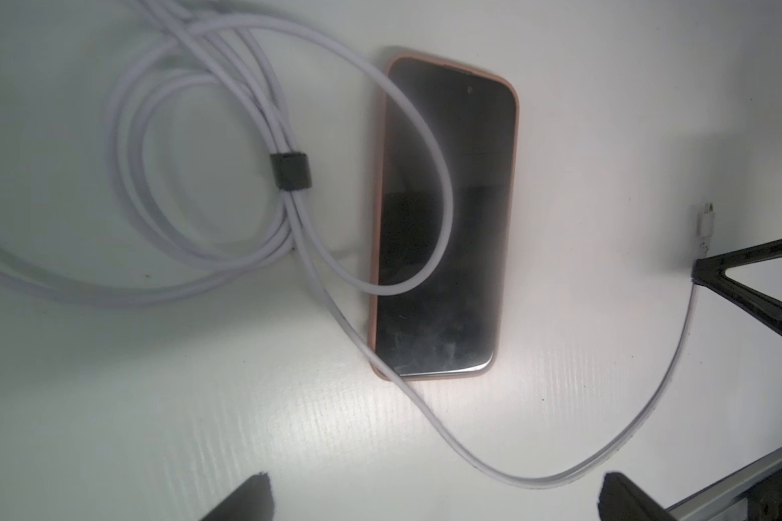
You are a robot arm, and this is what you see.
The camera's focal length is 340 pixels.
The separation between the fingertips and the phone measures 9 cm.
